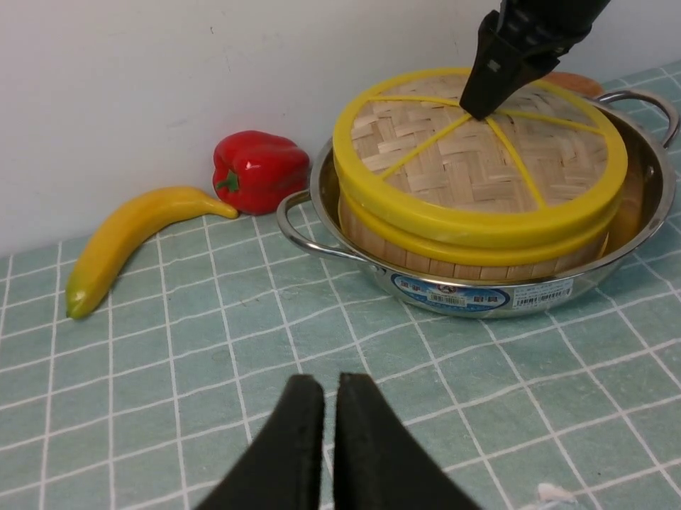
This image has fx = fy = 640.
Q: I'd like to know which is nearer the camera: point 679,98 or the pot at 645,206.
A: the pot at 645,206
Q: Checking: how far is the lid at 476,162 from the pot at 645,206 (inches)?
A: roughly 5.4 inches
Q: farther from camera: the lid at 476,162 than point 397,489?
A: yes
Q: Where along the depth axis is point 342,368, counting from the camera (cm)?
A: roughly 47.5 centimeters
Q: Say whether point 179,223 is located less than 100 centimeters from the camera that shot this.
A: yes
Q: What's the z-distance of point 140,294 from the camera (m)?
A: roughly 0.564 meters
